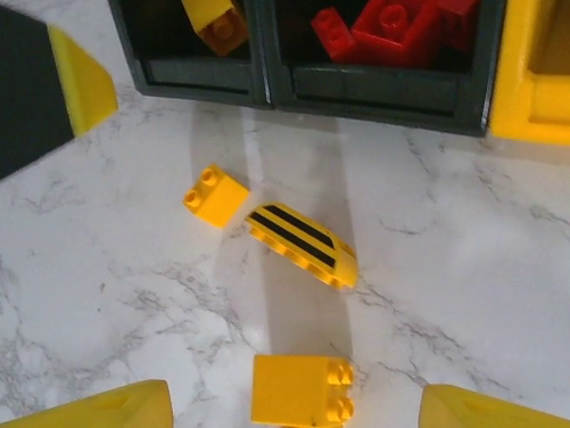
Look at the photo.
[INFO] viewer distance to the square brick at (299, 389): 20.3 cm
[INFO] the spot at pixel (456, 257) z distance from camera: 22.2 cm
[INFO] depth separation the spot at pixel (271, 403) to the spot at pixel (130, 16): 9.7 cm
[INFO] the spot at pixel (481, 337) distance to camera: 20.5 cm
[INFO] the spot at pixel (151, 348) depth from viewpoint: 28.7 cm
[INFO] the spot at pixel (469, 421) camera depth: 7.0 cm
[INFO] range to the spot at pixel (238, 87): 27.6 cm
